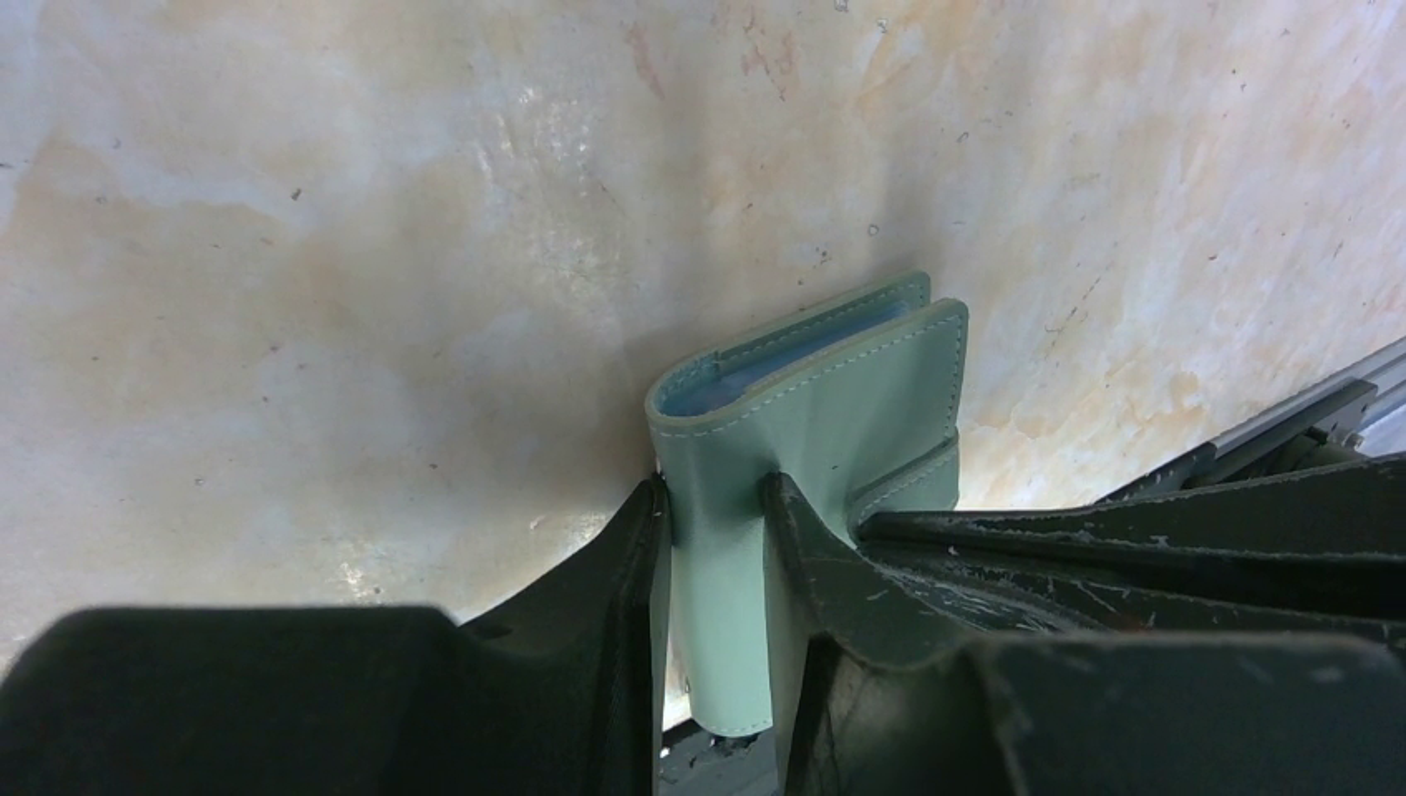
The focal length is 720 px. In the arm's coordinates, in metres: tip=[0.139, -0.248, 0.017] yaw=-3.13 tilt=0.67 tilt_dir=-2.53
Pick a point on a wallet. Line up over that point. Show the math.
Wallet: pixel (818, 402)
Going straight down, the gripper lands at: (714, 491)
Error right in the picture ≈ 0.018 m
Error up in the picture ≈ 0.020 m
Picture right, in the arm's axes = (cos(yaw), sin(yaw)) = (cos(-3.13), sin(-3.13)) = (-1.000, -0.012)
Picture up, in the arm's axes = (-sin(yaw), cos(yaw)) = (0.012, -1.000)
Move = error right * picture right + error up * picture up = 0.018 * (-1.000, -0.012) + 0.020 * (0.012, -1.000) = (-0.018, -0.020) m
Target = tip + move = (0.139, -0.248) + (-0.018, -0.020) = (0.121, -0.268) m
Length of the move = sqrt((-0.018)^2 + (-0.020)^2) = 0.027 m
Lined up before the move (within 0.02 m)? 0.027 >= 0.02, so no
